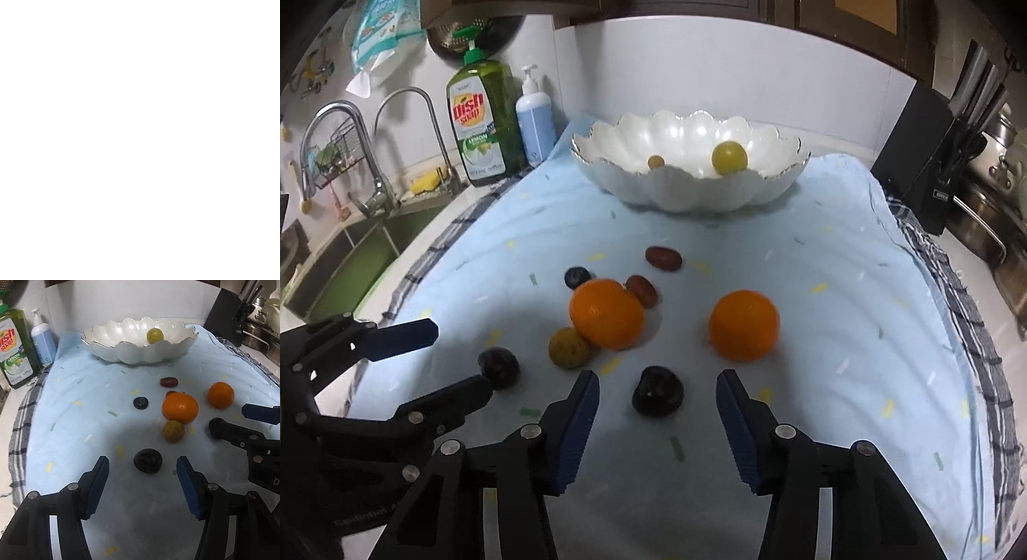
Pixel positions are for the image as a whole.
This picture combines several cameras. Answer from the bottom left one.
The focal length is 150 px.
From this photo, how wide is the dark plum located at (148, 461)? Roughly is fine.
About 29 mm.
